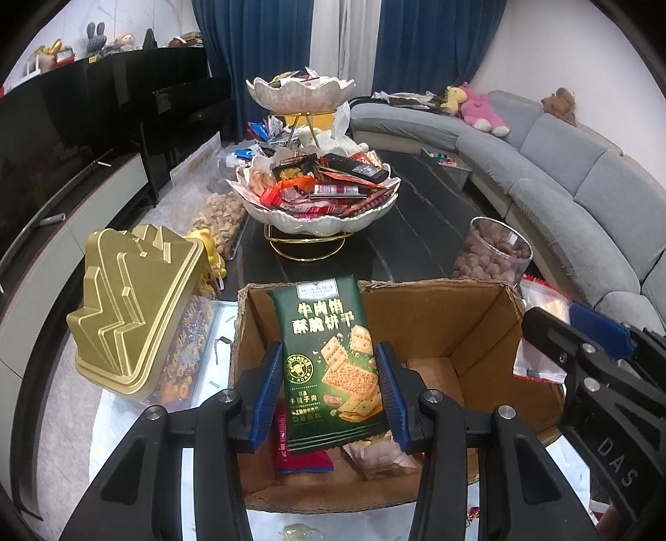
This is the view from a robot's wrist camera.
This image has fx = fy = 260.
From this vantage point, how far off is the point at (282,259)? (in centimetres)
42.6 cm.
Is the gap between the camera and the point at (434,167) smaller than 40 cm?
No.
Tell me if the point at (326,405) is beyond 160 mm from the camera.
No.
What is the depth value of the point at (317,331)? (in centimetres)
12.0 cm.
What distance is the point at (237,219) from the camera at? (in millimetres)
470 mm.
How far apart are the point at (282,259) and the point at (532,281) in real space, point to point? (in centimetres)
37.1 cm.
